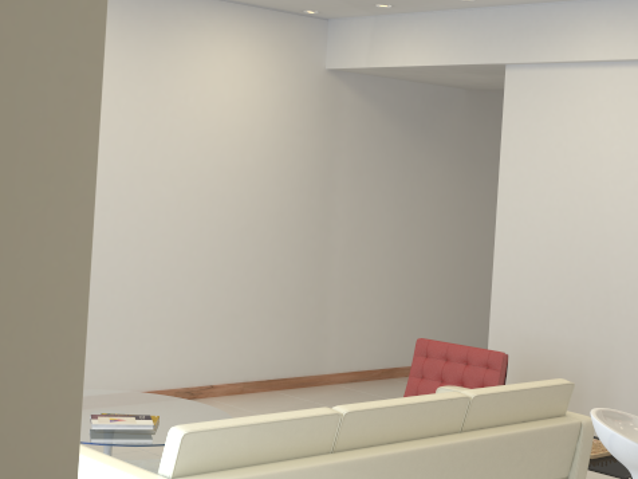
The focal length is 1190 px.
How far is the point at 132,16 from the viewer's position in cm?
888

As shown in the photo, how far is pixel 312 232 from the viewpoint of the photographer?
10289 mm

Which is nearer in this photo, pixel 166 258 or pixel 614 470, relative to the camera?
pixel 614 470

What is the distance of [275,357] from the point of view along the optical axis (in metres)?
10.1

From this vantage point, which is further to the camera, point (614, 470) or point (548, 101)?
point (548, 101)

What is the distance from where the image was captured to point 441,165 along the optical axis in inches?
446

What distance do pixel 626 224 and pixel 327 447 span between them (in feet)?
13.2

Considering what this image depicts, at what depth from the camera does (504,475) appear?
5.47m

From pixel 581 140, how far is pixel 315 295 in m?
3.01

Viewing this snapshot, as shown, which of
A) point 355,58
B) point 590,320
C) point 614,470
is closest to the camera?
point 614,470

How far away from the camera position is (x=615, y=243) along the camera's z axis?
8.14 meters

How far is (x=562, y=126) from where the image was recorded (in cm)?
847

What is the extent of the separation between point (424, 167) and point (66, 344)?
9232mm

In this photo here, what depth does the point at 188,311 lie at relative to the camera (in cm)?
947

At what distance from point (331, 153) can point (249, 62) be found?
1190 mm

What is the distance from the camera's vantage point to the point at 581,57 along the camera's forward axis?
825cm

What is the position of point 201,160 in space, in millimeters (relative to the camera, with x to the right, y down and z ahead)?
(-927, -629, 9426)

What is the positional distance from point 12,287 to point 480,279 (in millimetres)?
10074

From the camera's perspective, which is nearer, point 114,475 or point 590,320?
point 114,475

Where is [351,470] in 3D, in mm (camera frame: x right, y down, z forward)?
(132, 911, 4752)

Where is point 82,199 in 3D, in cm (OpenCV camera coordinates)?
(-41, -7, 208)

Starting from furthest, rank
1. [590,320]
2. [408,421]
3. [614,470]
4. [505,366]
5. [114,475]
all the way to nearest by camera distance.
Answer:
[590,320] > [505,366] > [614,470] > [408,421] > [114,475]

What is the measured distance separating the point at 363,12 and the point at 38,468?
313 inches
